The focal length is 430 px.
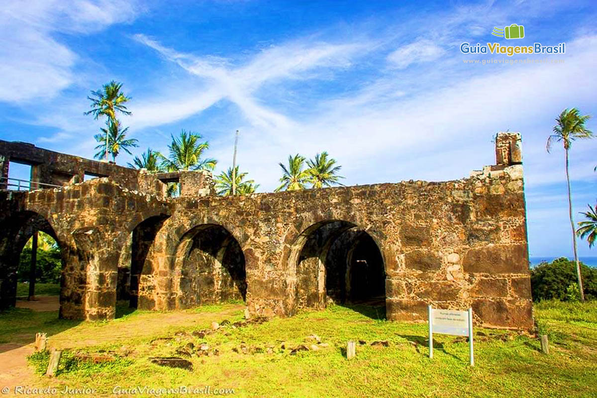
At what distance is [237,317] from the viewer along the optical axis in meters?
12.7

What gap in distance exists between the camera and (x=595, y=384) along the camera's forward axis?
646 centimetres

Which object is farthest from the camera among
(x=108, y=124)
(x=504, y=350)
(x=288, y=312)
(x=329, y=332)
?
(x=108, y=124)

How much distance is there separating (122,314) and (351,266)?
835cm

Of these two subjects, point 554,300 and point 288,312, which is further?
point 554,300

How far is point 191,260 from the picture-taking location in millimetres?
15062

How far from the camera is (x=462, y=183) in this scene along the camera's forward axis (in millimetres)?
10734

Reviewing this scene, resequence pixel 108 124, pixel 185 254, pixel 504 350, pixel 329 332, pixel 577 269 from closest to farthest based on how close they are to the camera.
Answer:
pixel 504 350
pixel 329 332
pixel 185 254
pixel 577 269
pixel 108 124

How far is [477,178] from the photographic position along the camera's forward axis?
10.6 meters

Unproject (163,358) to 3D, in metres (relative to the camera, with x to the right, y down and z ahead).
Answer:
(-2.44, 2.90, 7.77)

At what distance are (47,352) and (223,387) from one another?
13.8ft

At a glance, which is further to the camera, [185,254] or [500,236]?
[185,254]

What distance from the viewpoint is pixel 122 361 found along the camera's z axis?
7691mm

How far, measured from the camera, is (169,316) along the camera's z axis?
43.1ft

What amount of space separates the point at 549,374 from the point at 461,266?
3796mm

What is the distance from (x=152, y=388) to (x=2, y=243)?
11.9 metres

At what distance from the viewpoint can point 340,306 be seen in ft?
49.3

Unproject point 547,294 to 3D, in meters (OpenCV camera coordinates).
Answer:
(10.63, 4.10, 18.31)

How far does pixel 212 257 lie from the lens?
16.0 m

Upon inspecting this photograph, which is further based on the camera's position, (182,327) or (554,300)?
(554,300)

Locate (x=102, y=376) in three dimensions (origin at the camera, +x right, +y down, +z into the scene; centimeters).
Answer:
(-320, 290, 697)

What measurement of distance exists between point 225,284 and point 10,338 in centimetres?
754

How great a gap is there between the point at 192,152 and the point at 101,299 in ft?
72.1
